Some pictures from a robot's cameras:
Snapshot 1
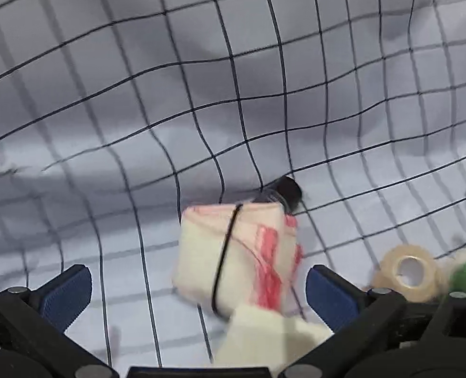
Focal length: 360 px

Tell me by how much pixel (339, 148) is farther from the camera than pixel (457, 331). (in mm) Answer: 241 mm
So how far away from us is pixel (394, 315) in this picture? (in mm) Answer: 85 mm
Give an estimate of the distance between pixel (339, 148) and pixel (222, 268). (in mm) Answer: 179 mm
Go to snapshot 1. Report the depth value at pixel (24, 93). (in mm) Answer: 204 mm
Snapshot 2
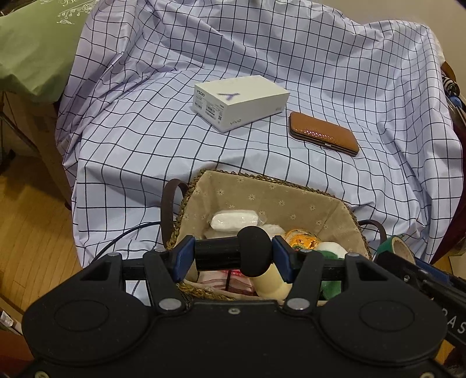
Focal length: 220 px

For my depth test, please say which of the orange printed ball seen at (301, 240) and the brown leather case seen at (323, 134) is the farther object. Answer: the brown leather case
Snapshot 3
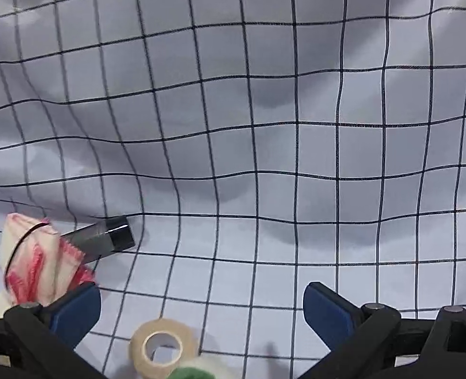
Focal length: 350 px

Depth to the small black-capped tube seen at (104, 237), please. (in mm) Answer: 291 mm
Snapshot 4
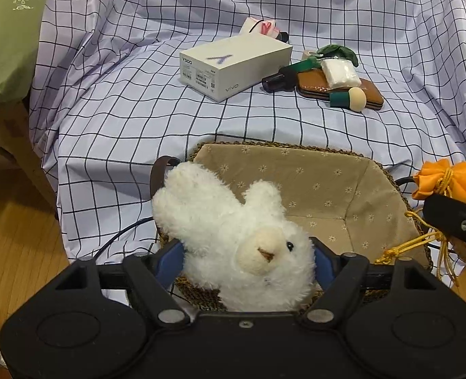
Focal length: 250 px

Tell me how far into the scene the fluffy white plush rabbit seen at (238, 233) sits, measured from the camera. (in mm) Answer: 119 mm
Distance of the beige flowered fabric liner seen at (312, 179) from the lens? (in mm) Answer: 305 mm
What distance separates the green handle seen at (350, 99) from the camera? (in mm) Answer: 327 mm
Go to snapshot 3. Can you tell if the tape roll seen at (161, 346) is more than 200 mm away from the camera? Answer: yes
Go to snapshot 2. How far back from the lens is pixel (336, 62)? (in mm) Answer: 493 mm
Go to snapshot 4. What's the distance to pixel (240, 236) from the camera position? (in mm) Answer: 118 mm
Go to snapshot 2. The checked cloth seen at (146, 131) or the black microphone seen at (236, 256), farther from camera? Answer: the checked cloth
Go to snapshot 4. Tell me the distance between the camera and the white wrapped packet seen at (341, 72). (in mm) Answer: 336 mm
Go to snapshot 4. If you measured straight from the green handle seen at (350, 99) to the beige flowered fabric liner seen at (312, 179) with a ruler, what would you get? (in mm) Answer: 141 mm
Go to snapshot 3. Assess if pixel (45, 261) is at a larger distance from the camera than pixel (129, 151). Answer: no
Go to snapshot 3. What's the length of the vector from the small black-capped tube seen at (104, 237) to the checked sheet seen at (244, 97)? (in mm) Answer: 162 mm
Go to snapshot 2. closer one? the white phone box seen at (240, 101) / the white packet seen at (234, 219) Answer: the white packet
